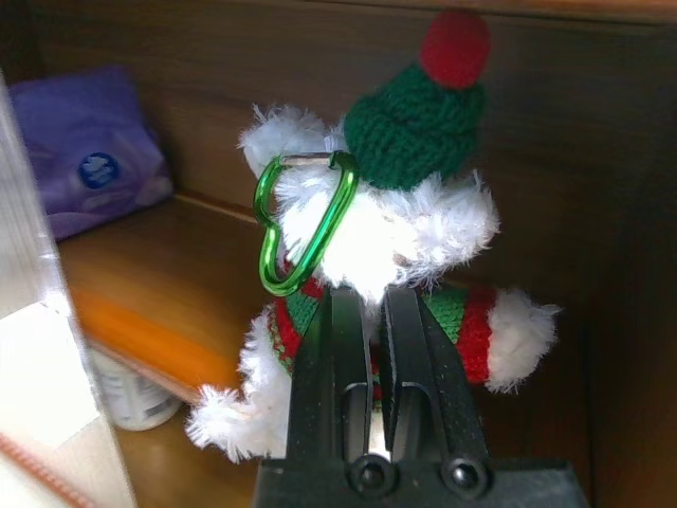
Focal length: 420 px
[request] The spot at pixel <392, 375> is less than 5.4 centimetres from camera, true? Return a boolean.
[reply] False
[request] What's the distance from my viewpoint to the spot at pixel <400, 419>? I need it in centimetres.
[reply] The depth is 7.6 centimetres.
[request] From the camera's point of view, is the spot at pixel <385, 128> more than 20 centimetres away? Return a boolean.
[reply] False
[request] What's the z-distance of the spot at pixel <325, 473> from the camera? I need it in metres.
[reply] Depth: 0.060 metres.
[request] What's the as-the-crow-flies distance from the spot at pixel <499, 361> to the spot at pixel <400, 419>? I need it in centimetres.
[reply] About 4.8 centimetres, straight-line.
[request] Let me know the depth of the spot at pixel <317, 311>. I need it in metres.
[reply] The depth is 0.097 metres.
